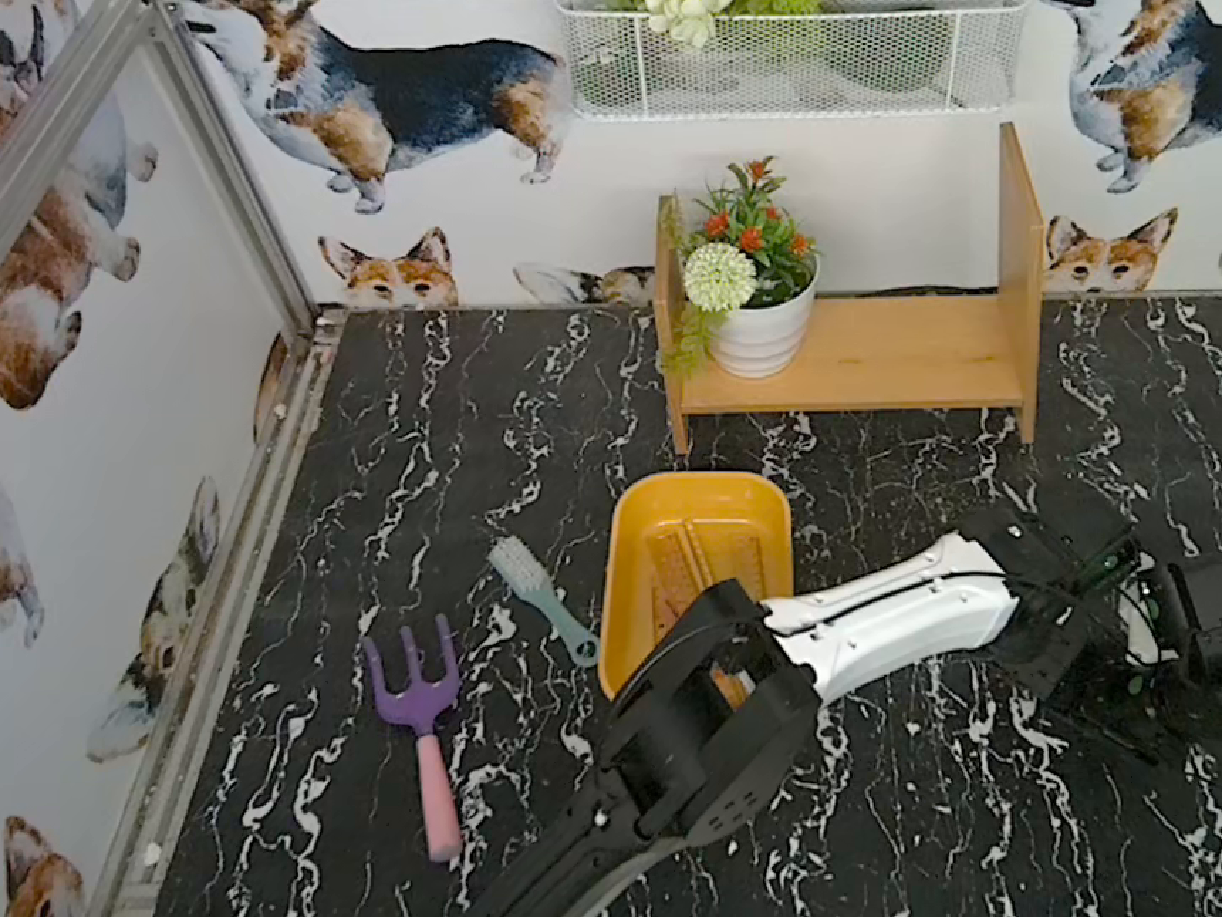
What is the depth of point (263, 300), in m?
1.204
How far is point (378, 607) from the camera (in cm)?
99.9
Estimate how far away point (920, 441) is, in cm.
111.8
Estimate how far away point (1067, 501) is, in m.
1.067
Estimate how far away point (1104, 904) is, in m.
0.826
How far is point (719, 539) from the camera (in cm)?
103.6
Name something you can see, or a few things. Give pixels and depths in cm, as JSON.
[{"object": "white wire basket", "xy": [904, 23], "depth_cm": 86.2}, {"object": "wooden shelf", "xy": [723, 351], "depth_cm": 103.2}, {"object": "potted flower plant", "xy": [749, 265], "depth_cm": 96.0}]
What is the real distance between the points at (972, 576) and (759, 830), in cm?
33.0
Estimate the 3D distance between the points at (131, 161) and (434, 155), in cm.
27.7
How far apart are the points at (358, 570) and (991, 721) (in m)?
0.606
